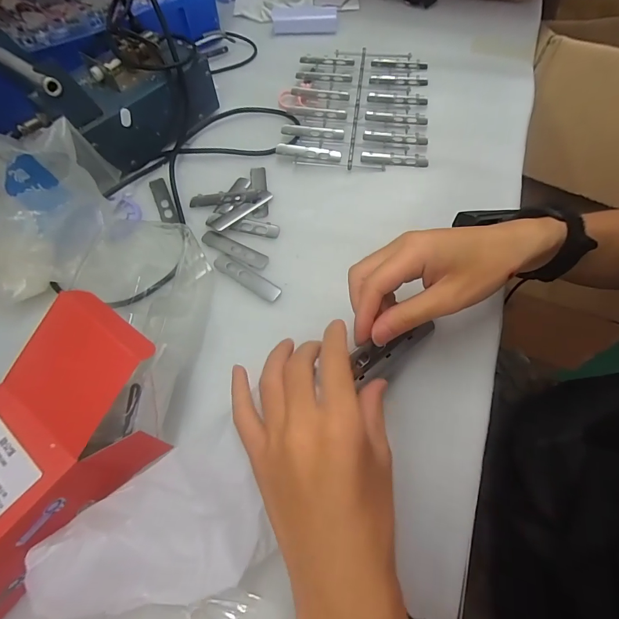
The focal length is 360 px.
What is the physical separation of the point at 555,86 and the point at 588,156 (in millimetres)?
110

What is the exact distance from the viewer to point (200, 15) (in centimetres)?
52.5

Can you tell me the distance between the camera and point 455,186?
40.6 cm

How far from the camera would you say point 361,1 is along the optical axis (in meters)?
0.62

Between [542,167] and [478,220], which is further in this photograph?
[542,167]

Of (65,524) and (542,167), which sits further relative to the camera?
(542,167)

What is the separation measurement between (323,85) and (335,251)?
0.878 ft

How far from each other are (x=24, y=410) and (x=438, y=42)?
669 mm

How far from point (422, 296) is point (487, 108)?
0.36 m

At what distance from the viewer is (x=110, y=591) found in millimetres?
217

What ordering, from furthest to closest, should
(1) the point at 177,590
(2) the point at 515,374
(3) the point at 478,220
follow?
(2) the point at 515,374
(3) the point at 478,220
(1) the point at 177,590

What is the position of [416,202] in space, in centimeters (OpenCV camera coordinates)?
(11.6, -11.6, 39.5)

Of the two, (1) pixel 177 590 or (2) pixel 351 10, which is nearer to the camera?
(1) pixel 177 590

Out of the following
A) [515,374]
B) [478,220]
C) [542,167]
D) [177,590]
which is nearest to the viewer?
[177,590]

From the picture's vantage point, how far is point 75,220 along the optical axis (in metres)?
0.34

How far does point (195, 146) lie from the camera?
0.45m

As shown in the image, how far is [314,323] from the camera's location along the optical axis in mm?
337

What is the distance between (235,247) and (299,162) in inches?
5.29

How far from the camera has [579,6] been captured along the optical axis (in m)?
0.64

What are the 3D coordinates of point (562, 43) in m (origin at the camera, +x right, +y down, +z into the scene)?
(0.344, -0.362, 0.493)

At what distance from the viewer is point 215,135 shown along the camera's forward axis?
0.46m

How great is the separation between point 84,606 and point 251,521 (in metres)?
0.11

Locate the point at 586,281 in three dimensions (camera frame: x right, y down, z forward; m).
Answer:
(0.280, -0.028, 0.366)
